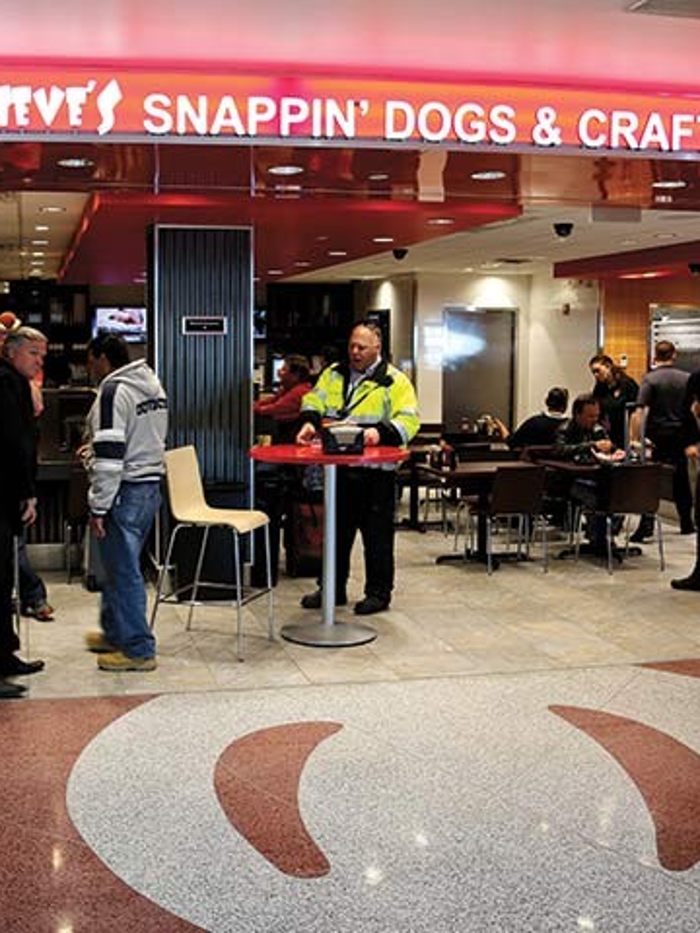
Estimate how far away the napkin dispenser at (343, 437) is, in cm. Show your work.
Opposite edges: (321, 439), (365, 439)
Physical size ~ 22.5 cm
Size in the image = 365 - 321 = 44 px
Focal length ~ 1170 px
Distance from the camera = focal length * physical size / size in the image = 1170 * 22.5 / 44 = 598.3 cm
